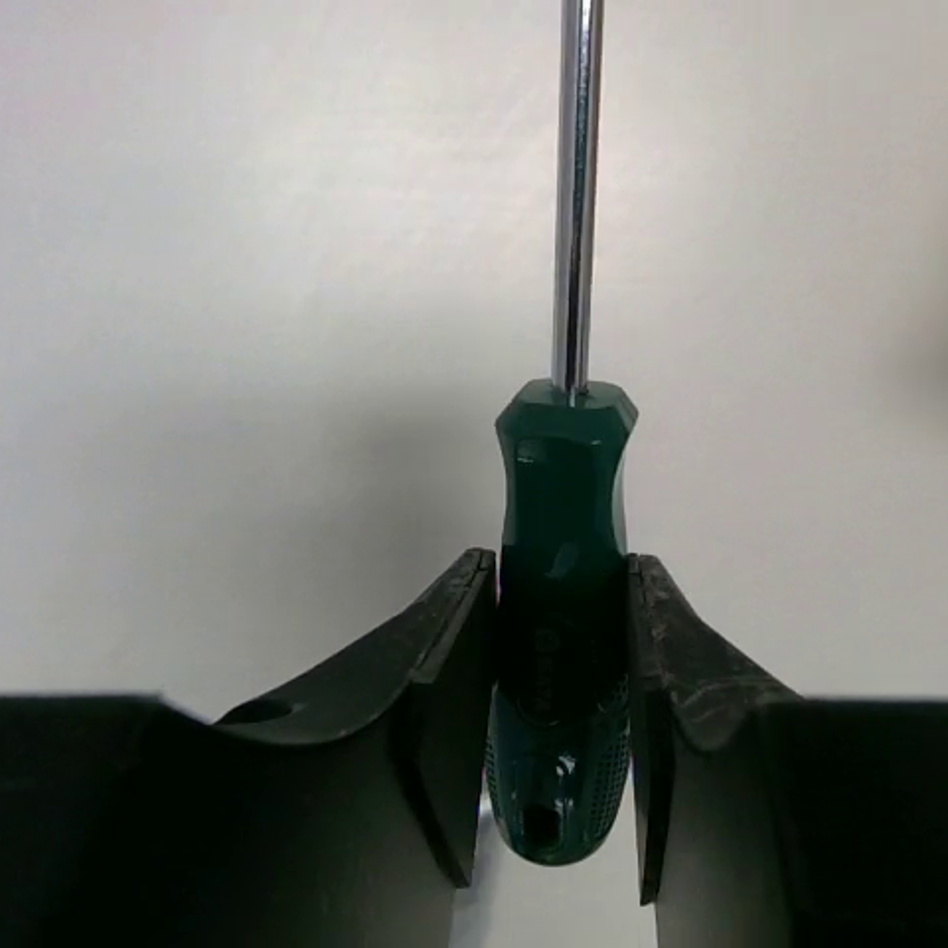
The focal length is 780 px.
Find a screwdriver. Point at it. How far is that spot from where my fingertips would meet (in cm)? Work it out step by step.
Where the fingertips would meet: pixel (563, 569), depth ≈ 14.9 cm
Screwdriver: pixel (559, 700), depth ≈ 13.4 cm
Forward = object depth - fingertip depth = 13.4 - 14.9 = -1.5 cm
Right of the fingertips ≈ 0.0 cm
Down from the fingertips ≈ 2.1 cm
Straight-line distance = √(forward² + right² + down²) = √((-1.5)² + 0.0² + 2.1²) = 2.6 cm
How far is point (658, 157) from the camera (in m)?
0.258
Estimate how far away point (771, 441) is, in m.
0.290
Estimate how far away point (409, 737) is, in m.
0.074
